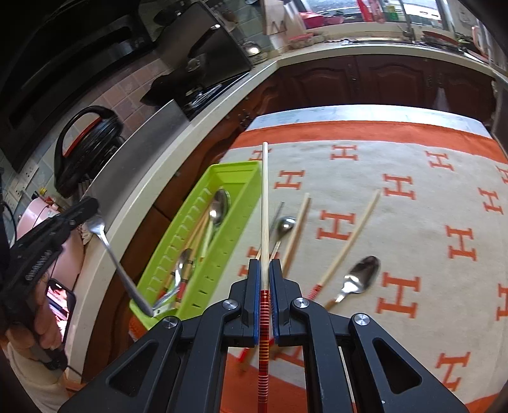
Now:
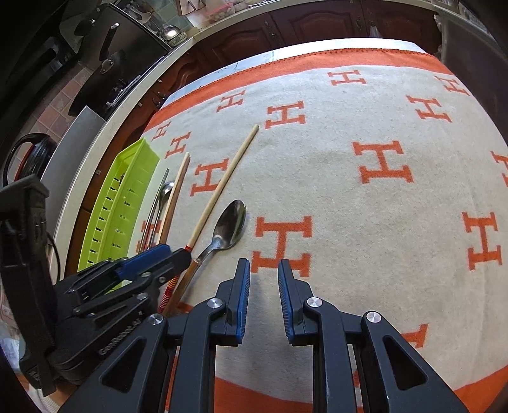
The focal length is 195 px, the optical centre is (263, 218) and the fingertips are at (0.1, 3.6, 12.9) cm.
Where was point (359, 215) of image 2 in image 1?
[446, 280]
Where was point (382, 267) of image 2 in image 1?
[453, 315]
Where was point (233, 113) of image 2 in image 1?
[351, 168]
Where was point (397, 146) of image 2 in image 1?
[470, 233]
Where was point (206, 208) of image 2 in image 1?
[340, 255]
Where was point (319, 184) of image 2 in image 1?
[425, 254]
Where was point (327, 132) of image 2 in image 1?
[430, 212]
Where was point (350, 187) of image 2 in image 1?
[443, 260]
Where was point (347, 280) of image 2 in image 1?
[435, 322]
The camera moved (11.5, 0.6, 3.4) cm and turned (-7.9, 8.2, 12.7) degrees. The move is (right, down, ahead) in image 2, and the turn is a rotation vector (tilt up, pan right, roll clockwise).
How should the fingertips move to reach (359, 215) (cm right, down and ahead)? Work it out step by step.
In image 1: (446, 280)
Lens distortion: too large to triangulate
Depth ≈ 13.0 cm
Right of the camera ≈ 7.0 cm
Down from the camera ≈ -0.2 cm
Offset = (right, down, depth) - fingertips = (7.0, -0.2, 13.0) - (0.1, 3.6, 12.9) = (6.9, -3.8, 0.1) cm
Between the fingers? no
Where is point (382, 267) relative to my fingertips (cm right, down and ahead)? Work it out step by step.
In image 1: (453, 315)
Lens distortion: too large to triangulate
Depth ≈ 11.0 cm
Right of the camera ≈ 8.0 cm
Down from the camera ≈ 3.3 cm
Offset = (right, down, depth) - fingertips = (8.0, 3.3, 11.0) - (0.1, 3.6, 12.9) = (7.9, -0.3, -1.9) cm
Between the fingers? no
